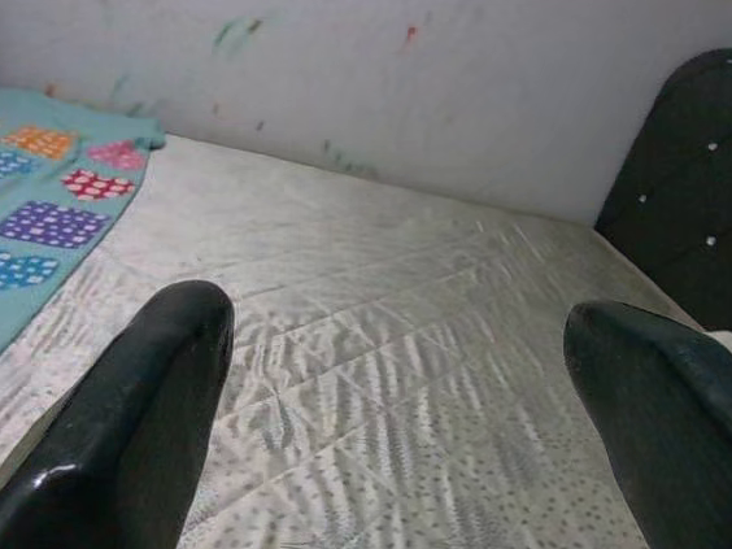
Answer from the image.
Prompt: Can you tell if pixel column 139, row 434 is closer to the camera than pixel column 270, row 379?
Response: Yes.

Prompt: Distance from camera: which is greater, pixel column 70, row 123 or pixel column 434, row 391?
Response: Pixel column 70, row 123.

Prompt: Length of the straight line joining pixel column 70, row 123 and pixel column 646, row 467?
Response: ~139 centimetres.

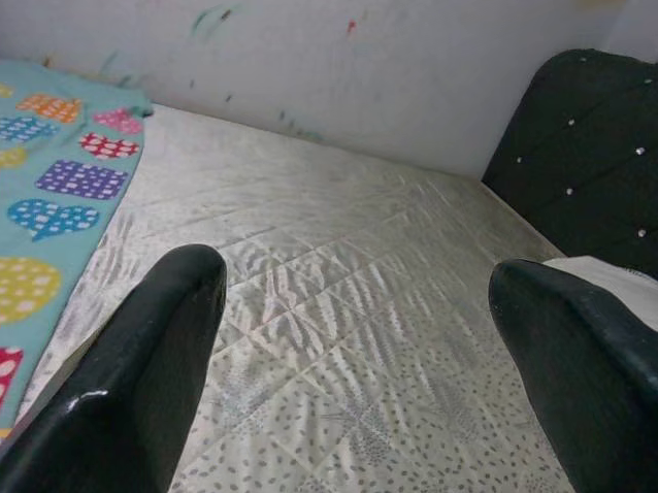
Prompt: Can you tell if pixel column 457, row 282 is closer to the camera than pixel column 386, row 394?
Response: No.

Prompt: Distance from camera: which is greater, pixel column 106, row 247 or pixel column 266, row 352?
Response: Pixel column 106, row 247.

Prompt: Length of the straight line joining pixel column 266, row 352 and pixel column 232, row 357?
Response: ~5 centimetres.

